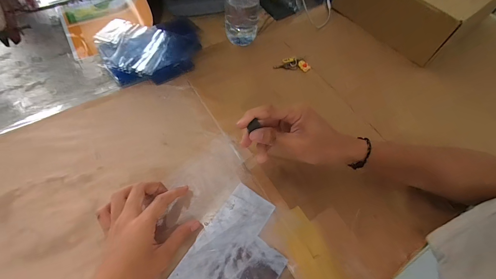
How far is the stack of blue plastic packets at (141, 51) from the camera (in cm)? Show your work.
Edges: (96, 48), (201, 45)
True span ≈ 19.7 cm
Span in pixels = sqrt((201 - 96)^2 + (48 - 45)^2) = 105 px
Focal length ≈ 240 px
Depth = focal length * true span / span in pixels = 240 * 19.7 / 105 = 45.0 cm
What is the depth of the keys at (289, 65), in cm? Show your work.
Edges: (274, 66), (309, 70)
True span ≈ 7.0 cm
Span in pixels = sqrt((309 - 274)^2 + (70 - 66)^2) = 35 px
Depth = focal length * true span / span in pixels = 240 * 7.0 / 35 = 48.0 cm
